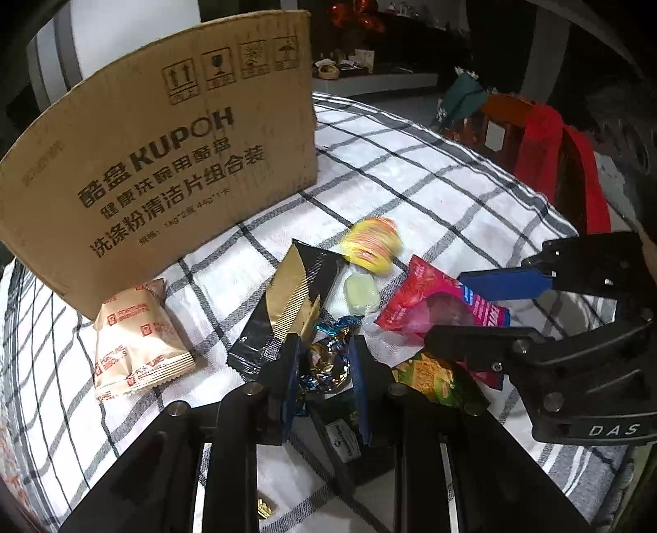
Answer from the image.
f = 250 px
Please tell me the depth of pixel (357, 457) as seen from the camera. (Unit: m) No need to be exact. roughly 0.09 m
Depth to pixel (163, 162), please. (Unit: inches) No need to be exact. roughly 4 in
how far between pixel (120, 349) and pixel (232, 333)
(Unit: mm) roughly 69 mm
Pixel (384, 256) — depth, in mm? roughly 152 mm
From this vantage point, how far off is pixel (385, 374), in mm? roughly 88 mm
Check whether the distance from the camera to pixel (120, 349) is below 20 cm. yes
